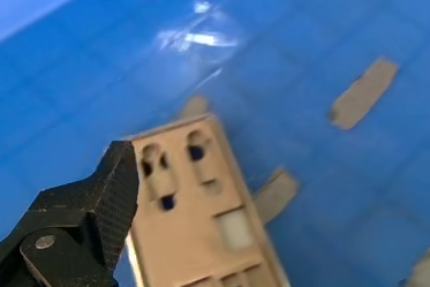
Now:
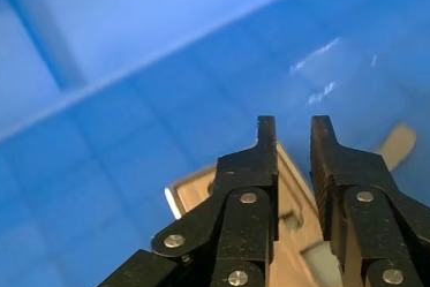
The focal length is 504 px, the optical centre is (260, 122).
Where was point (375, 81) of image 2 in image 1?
[175, 58]
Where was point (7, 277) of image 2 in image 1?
out of view
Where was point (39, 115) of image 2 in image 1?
out of view
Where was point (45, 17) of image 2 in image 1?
out of view
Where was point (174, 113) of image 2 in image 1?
out of view
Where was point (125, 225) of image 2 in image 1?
out of view
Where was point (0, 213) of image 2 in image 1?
out of view
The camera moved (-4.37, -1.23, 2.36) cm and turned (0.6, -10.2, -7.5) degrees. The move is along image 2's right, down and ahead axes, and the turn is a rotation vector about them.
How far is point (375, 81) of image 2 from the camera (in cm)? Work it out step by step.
In image 1: (175, 58)
Lens distortion: small
Corrected for the turn = (175, 58) rotated by (-0.6, 10.2, 7.5) degrees = (274, 60)
Disparity in x = 274 - 375 = -101 px
Pixels from centre = 274 - 260 = 14 px
Depth = (focal length * move right - pixels from centre * move ahead) / disparity = (504 * (-4.37) - 14 * 2.36) / (-101) = (-2202.48 - 33.04) / (-101) = -2235.52 / (-101) = 22.1 cm
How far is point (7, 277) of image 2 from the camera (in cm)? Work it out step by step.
In image 1: out of view, so can't triangulate
Estimated depth ≈ 17.3 cm
